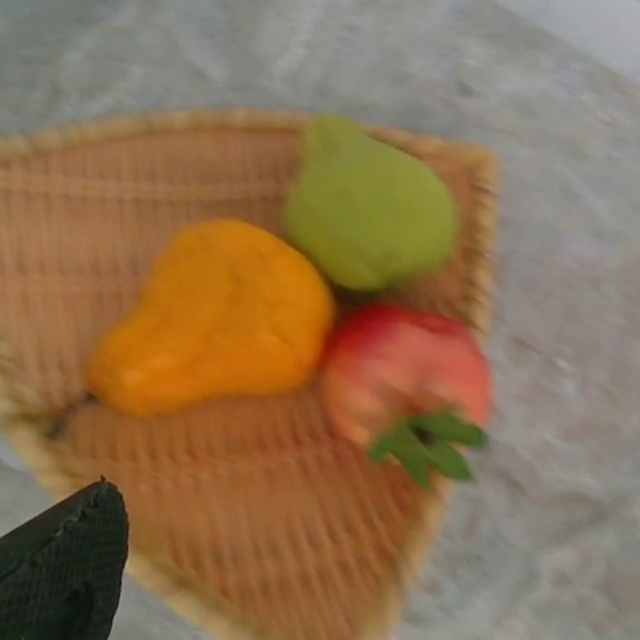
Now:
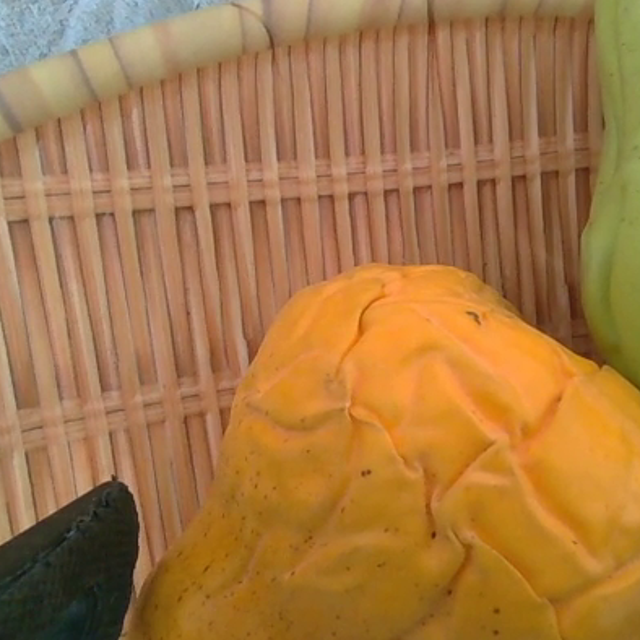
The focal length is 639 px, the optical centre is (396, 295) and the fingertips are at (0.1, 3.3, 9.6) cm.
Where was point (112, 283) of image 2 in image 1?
[66, 226]
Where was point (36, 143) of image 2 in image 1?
[40, 161]
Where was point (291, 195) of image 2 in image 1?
[155, 198]
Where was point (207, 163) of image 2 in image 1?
[118, 179]
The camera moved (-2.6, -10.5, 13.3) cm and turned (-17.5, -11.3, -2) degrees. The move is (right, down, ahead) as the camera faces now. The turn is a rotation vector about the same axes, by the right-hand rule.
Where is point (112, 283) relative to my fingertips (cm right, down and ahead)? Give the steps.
Same point in image 1: (66, 226)
Lens distortion: small
Without the rotation = (66, 226) rotated by (17.5, 11.3, 2) degrees = (199, 19)
Shift in y = 19 - 283 = -264 px
Pixels from centre = 19 - 295 = -276 px
Depth = (focal length · move down - pixels from centre · move ahead) / shift = (639 · (-10.5) - (-276) · 13.3) / (-264) = (-6709.5 - (-3670.8)) / (-264) = -3038.7 / (-264) = 11.5 cm
Right of the camera = (x - centre x) · depth / focal length = (112 - 396) · 11.5 / 639 = -5.1 cm
Down from the camera = (y - centre y) · depth / focal length = (283 - 295) · 11.5 / 639 = -0.2 cm
From the fingertips = (right, down, depth) - fingertips = (-5.1, -0.2, 11.5) - (0.1, 3.3, 9.6) = (-5.2, -3.5, 1.9) cm
Would closing now pinch that exact spot? no
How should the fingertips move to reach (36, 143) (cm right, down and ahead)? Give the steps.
Same point in image 1: (40, 161)
Lens distortion: small
Without the rotation = (40, 161) rotated by (17.5, 11.3, 2) degrees = (169, -53)
Shift in y = -53 - 143 = -196 px
Pixels from centre = -53 - 295 = -348 px
Depth = (focal length · move down - pixels from centre · move ahead) / shift = (639 · (-10.5) - (-348) · 13.3) / (-196) = (-6709.5 - (-4628.4)) / (-196) = -2081.1 / (-196) = 10.6 cm
Right of the camera = (x - centre x) · depth / focal length = (36 - 396) · 10.6 / 639 = -6.0 cm
Down from the camera = (y - centre y) · depth / focal length = (143 - 295) · 10.6 / 639 = -2.5 cm
From the fingertips = (right, down, depth) - fingertips = (-6.0, -2.5, 10.6) - (0.1, 3.3, 9.6) = (-6.1, -5.8, 1.0) cm
Would closing now pinch that exact spot? no
